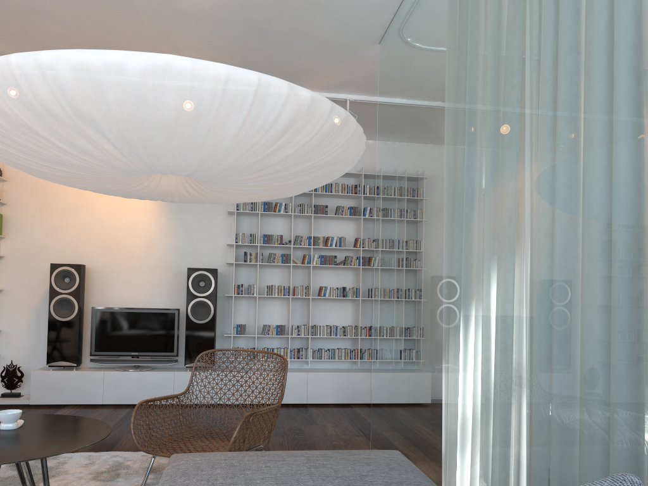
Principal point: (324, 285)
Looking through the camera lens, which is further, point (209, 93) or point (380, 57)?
point (380, 57)

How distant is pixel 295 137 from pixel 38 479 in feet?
8.34

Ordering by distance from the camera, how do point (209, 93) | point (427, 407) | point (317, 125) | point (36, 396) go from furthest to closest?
1. point (36, 396)
2. point (427, 407)
3. point (317, 125)
4. point (209, 93)

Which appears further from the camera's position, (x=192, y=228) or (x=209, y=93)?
(x=192, y=228)

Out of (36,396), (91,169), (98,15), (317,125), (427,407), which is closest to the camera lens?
(317,125)

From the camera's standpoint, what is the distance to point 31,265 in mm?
5508

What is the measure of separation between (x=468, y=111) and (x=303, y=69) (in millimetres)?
2338

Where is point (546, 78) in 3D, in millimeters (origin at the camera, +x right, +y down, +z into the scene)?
(665, -619, 1674)

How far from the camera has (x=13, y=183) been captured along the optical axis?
18.1 feet

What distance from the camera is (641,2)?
50.4 inches

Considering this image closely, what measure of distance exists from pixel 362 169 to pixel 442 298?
3586mm

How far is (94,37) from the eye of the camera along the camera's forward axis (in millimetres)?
3802

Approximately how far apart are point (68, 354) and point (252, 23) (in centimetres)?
344

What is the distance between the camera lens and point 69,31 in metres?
3.74

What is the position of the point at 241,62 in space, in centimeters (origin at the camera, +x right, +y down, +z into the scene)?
(-61, -165, 415)

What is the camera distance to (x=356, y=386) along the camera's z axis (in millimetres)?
5602

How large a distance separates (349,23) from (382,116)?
60cm

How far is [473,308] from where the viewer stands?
215 cm

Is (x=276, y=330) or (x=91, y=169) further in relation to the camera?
(x=276, y=330)

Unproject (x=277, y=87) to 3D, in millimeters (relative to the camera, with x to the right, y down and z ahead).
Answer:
(-129, -547, 1549)

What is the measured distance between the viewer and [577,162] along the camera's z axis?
151 cm

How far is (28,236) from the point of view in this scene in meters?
5.51

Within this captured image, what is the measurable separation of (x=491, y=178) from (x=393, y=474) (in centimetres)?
111
